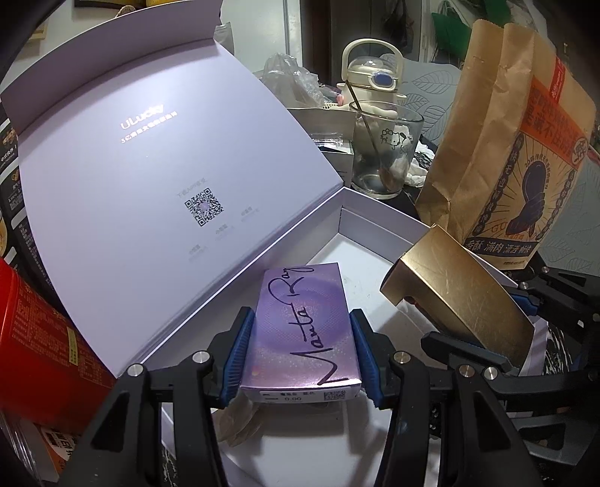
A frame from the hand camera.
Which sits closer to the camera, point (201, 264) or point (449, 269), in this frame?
point (449, 269)

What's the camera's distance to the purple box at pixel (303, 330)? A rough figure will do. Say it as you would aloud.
eleven centimetres

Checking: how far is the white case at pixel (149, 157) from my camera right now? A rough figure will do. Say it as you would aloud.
twelve centimetres

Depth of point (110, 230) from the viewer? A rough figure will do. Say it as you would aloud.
ten centimetres

